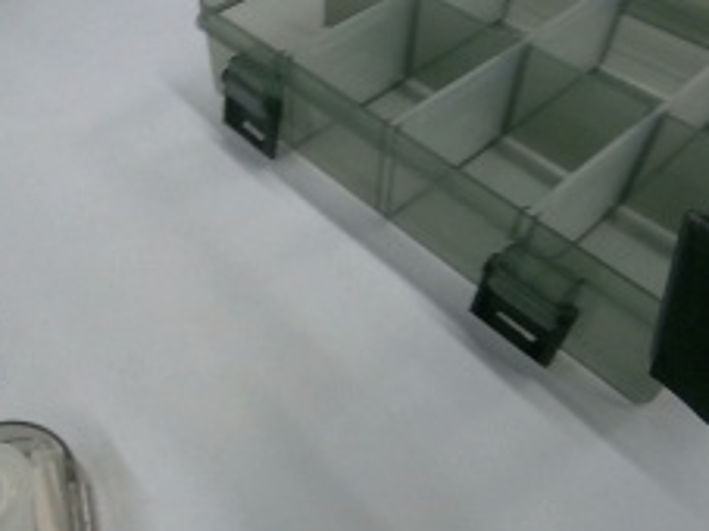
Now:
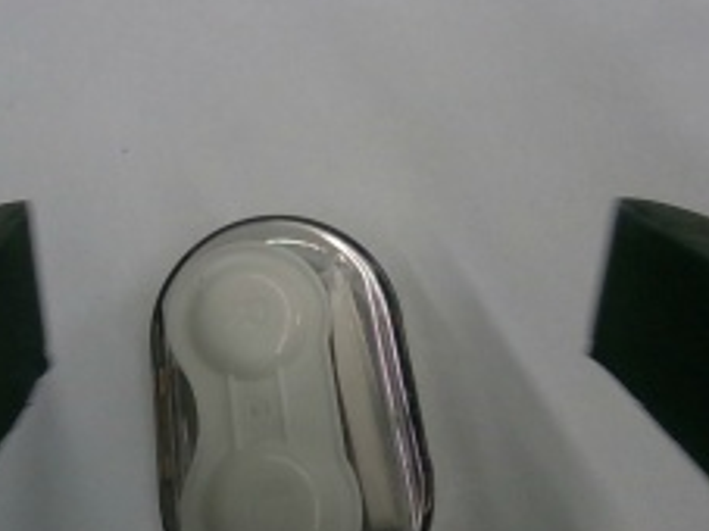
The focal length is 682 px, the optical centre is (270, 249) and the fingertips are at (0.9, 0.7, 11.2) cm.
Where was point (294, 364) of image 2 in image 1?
[7, 523]
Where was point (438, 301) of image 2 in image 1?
[109, 464]
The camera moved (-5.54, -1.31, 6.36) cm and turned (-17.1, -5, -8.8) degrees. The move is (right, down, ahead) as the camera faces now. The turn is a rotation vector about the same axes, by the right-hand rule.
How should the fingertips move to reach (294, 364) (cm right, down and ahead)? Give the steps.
Same point in image 1: (7, 523)
Lens distortion: small
Corrected for the turn = (7, 523) rotated by (17.1, 5, 8.8) degrees = (67, 268)
Disparity in x = 67 - 294 = -227 px
Pixels from centre = 67 - 270 = -203 px
Depth = (focal length × move right - pixels from centre × move ahead) / disparity = (682 × (-5.54) - (-203) × 6.36) / (-227) = (-3778.28 - (-1291.08)) / (-227) = -2487.2 / (-227) = 11.0 cm
Right of the camera = (x - centre x) × depth / focal length = (294 - 270) × 11.0 / 682 = 0.4 cm
Down from the camera = (y - centre y) × depth / focal length = (364 - 249) × 11.0 / 682 = 1.9 cm
From the fingertips = (right, down, depth) - fingertips = (0.4, 1.9, 11.0) - (0.9, 0.7, 11.2) = (-0.5, 1.2, -0.2) cm
Would closing now pinch that exact spot? maybe
